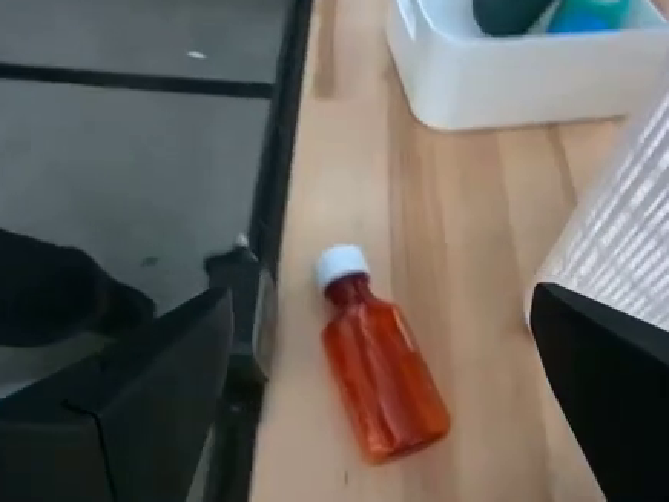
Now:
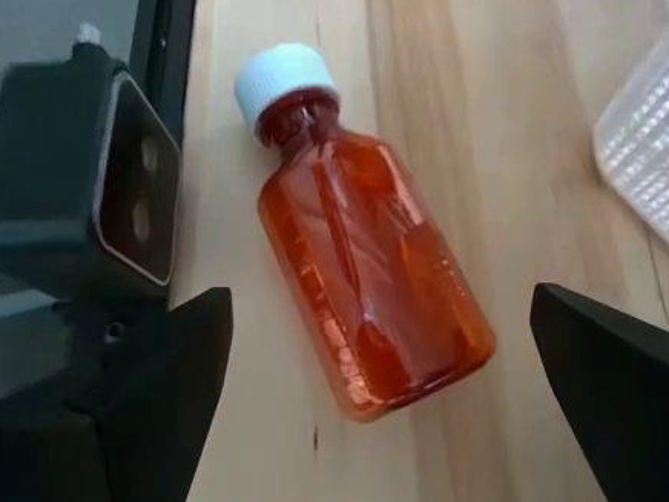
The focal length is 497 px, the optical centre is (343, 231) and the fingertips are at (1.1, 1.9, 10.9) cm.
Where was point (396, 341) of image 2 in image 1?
[395, 419]
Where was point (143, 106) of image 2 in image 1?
[269, 283]
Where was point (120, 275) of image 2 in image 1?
[255, 374]
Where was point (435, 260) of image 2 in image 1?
[419, 373]
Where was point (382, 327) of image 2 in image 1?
[388, 411]
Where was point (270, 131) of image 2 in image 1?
[331, 295]
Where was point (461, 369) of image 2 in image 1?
[432, 436]
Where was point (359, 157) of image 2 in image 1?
[381, 313]
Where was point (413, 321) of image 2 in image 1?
[404, 408]
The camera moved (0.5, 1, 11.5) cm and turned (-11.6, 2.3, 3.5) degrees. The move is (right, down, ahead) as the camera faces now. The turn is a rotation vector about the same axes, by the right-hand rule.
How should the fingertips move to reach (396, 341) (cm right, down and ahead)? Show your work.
Match in image 1: (395, 419)
Lens distortion: small
With the camera's turn undone = (395, 419) rotated by (11.6, -2.3, -3.5) degrees = (380, 308)
Disparity in y = 308 - 341 = -33 px
Pixels from centre = 308 - 231 = 77 px
Depth = (focal length × move down - pixels from centre × move ahead) / disparity = (497 × 1 - 77 × 11.5) / (-33) = (497 - 885.5) / (-33) = -388.5 / (-33) = 11.8 cm
Right of the camera = (x - centre x) × depth / focal length = (396 - 343) × 11.8 / 497 = 1.3 cm
Down from the camera = (y - centre y) × depth / focal length = (341 - 231) × 11.8 / 497 = 2.6 cm
From the fingertips = (right, down, depth) - fingertips = (1.3, 2.6, 11.8) - (1.1, 1.9, 10.9) = (0.2, 0.7, 0.9) cm
Is that point where the fingertips would close? maybe
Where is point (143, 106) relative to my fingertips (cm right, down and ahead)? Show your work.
Match in image 1: (269, 283)
Lens distortion: small
With the camera's turn undone = (269, 283) rotated by (11.6, -2.3, -3.5) degrees = (249, 187)
Disparity in x = 249 - 143 = 106 px
Pixels from centre = 249 - 343 = -94 px
Depth = (focal length × move right - pixels from centre × move ahead) / disparity = (497 × 0.5 - (-94) × 11.5) / 106 = (248.5 - (-1081)) / 106 = 1329.5 / 106 = 12.5 cm
Right of the camera = (x - centre x) × depth / focal length = (143 - 343) × 12.5 / 497 = -5.0 cm
Down from the camera = (y - centre y) × depth / focal length = (106 - 231) × 12.5 / 497 = -3.1 cm
From the fingertips = (right, down, depth) - fingertips = (-5.0, -3.1, 12.5) - (1.1, 1.9, 10.9) = (-6.1, -5.0, 1.6) cm
Is that point where the fingertips would close? no
